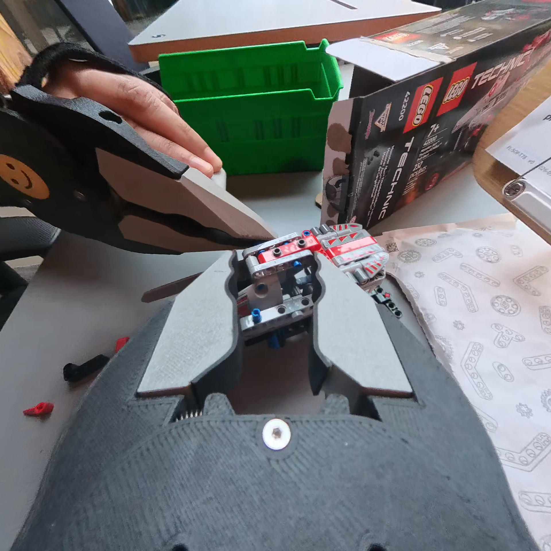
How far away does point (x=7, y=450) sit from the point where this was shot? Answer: Point (x=7, y=450) sits about 16.9 cm away.
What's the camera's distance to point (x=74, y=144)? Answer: About 11.1 cm.
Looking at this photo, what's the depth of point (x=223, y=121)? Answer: Maybe 28.2 cm.
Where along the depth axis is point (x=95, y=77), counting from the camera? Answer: 12.6 cm or so.
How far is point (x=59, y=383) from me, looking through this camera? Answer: That's 19.4 cm.
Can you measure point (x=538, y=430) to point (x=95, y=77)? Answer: Straight line: 32.5 cm.
